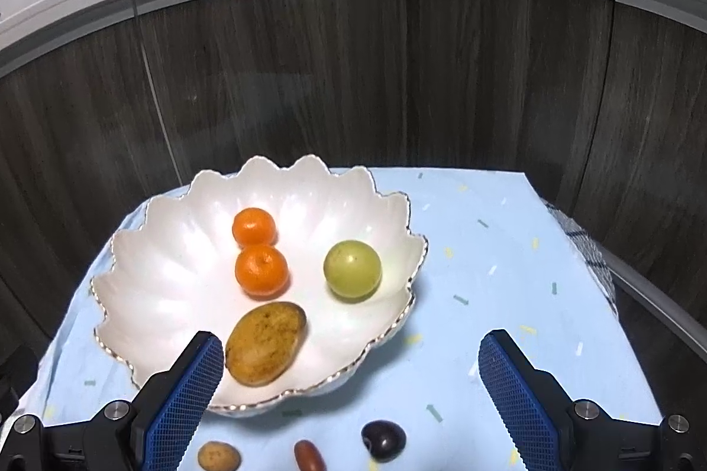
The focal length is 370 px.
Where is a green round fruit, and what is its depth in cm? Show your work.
Location: (352, 268)
Edges: (352, 240), (352, 303)
Size in pixels = 303 - 240 = 63 px
Actual size: about 5.3 cm
Distance from the camera = focal length * actual size / size in pixels = 370 * 5.3 / 63 = 31.1 cm
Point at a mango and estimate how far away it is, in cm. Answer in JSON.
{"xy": [265, 344], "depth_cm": 24.2}
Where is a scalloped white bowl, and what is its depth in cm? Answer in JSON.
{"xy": [156, 252], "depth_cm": 33.2}
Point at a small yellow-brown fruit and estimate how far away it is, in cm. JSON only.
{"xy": [219, 457], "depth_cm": 19.3}
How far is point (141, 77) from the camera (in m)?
0.42
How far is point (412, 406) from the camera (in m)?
0.24
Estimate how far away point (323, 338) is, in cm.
28.2
